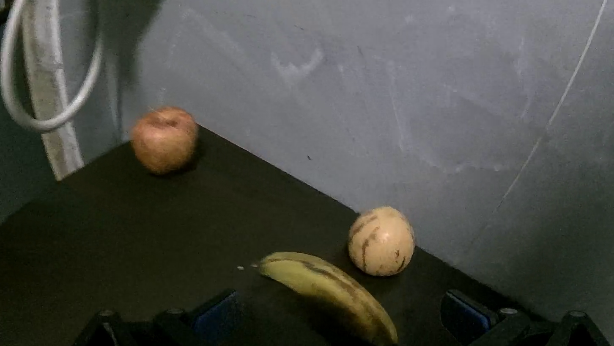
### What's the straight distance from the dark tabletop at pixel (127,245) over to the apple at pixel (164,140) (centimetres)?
The vector from the dark tabletop at pixel (127,245) to the apple at pixel (164,140) has a length of 9.6 cm.

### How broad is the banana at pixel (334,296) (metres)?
The true width of the banana at pixel (334,296) is 0.026 m.

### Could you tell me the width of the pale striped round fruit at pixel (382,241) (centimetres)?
Measured across, the pale striped round fruit at pixel (382,241) comes to 5.0 cm.

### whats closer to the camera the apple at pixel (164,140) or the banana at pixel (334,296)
In the depth comparison of the apple at pixel (164,140) and the banana at pixel (334,296), the closer one is the banana.

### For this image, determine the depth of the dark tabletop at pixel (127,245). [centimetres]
The estimated depth of the dark tabletop at pixel (127,245) from the camera is 20.6 cm.

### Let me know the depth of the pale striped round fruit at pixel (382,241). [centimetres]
Looking through the camera, the pale striped round fruit at pixel (382,241) is about 22.1 cm away.

